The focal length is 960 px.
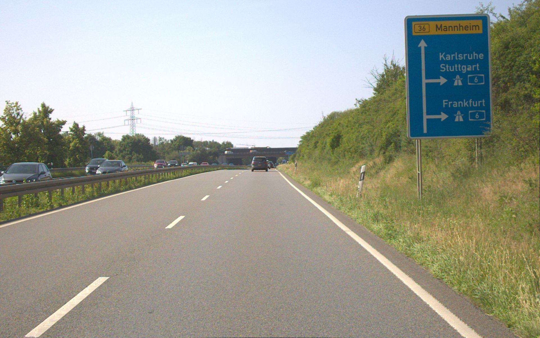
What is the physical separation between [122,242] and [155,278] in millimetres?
4915

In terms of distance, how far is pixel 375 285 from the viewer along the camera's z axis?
11201 mm

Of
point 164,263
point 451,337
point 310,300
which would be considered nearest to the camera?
point 451,337

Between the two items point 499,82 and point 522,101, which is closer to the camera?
point 522,101

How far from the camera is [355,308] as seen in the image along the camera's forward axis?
31.6 ft

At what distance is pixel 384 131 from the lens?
49.6 metres

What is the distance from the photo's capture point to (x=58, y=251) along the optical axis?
15.0 meters

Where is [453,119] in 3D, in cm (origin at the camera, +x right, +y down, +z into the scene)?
(545, -136, 2838)

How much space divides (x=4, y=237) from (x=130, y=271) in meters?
5.75

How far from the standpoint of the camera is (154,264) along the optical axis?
43.2 feet

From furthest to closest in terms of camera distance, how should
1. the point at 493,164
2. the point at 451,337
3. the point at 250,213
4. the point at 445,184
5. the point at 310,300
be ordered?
the point at 445,184 → the point at 493,164 → the point at 250,213 → the point at 310,300 → the point at 451,337

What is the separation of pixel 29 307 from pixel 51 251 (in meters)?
5.55

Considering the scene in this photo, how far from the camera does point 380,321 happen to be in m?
8.87

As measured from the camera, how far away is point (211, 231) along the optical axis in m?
18.7

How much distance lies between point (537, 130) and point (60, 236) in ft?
42.1

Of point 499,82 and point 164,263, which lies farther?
point 499,82

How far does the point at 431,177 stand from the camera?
1296 inches

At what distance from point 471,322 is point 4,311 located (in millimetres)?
4401

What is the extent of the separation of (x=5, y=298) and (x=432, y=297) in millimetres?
4472

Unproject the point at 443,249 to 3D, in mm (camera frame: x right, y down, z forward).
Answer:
(2368, 1131, 13009)

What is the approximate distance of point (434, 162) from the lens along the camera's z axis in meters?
37.0

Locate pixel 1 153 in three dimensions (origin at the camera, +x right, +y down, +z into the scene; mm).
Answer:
(-20259, -932, 73157)

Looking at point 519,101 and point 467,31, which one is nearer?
point 519,101
